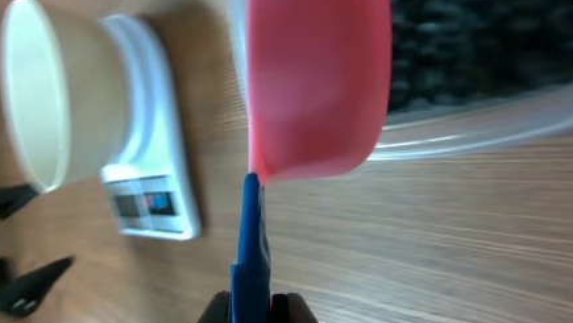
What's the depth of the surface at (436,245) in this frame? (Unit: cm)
Approximately 23.3 cm.
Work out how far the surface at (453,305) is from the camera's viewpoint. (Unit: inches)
Somewhere near 9.1 in.
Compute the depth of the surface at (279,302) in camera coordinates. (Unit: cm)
Estimated at 8.6 cm.
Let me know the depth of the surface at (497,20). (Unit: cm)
It's 15.8 cm away.
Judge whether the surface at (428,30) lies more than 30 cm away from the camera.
No.
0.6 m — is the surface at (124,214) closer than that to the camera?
Yes.
